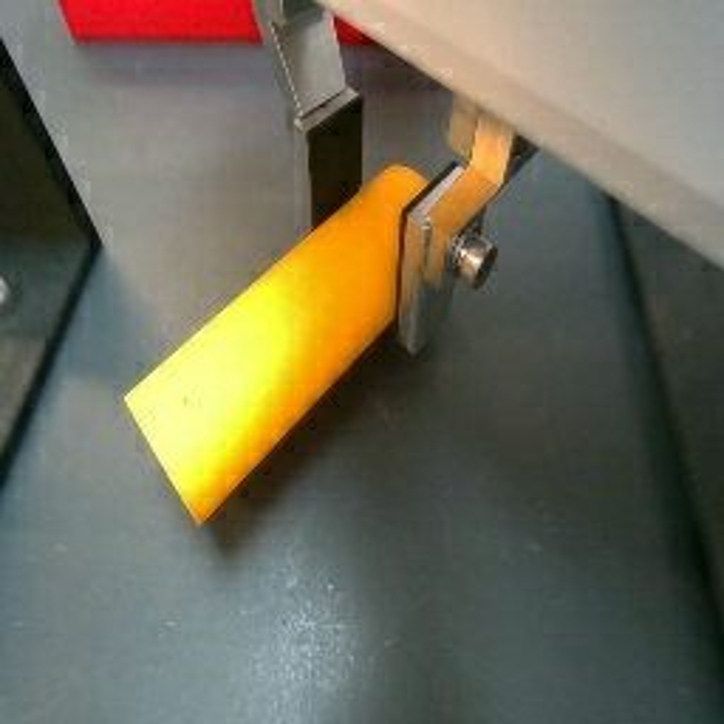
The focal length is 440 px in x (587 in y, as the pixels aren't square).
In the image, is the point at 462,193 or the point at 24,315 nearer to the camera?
the point at 462,193

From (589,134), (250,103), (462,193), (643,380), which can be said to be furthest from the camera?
(250,103)

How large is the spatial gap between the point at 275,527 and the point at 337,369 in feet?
0.133

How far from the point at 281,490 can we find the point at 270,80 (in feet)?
0.556

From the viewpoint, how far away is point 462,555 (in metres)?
0.125

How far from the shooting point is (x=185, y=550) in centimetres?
12.7

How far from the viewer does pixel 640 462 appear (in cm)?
13.6

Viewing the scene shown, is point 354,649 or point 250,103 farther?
point 250,103

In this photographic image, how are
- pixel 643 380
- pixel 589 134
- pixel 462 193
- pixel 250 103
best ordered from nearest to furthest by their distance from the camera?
pixel 589 134 → pixel 462 193 → pixel 643 380 → pixel 250 103

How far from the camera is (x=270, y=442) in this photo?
0.131 meters

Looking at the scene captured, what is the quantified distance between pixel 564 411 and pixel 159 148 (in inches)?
7.58

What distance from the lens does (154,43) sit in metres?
0.246

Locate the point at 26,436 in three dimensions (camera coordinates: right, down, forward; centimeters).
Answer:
(-10.7, 1.8, 14.3)

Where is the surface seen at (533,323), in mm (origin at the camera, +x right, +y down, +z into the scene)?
(65, -10, 159)

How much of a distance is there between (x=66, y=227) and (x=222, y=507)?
0.105 m

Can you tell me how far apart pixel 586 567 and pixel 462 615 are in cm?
3.7

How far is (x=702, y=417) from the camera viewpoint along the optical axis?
0.128m

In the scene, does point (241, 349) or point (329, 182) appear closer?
point (241, 349)

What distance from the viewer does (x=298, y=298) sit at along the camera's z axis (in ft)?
0.427

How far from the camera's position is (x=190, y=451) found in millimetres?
116

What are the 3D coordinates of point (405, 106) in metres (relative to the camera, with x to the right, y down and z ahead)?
(0.026, -0.095, 0.217)

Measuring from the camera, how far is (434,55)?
74 mm

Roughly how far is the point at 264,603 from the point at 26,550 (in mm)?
72
